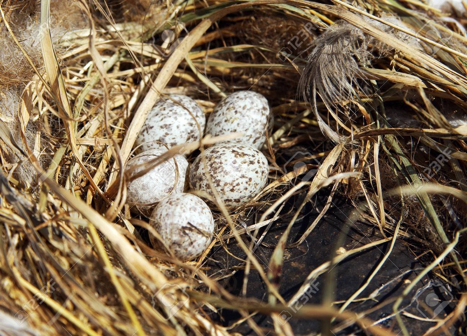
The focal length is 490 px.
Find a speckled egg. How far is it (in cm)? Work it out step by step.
Location: (231, 172)
Opposite edges: (190, 172), (266, 173)
Span in the image = √((266 - 190)² + (173 - 172)²) = 76 px
Actual span ≈ 1.9 cm
Distance = focal length · actual span / span in the image = 490 · 1.9 / 76 = 12.2 cm
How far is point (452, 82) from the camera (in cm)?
11.8
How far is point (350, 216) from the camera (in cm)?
12.0
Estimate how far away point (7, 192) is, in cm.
10.0
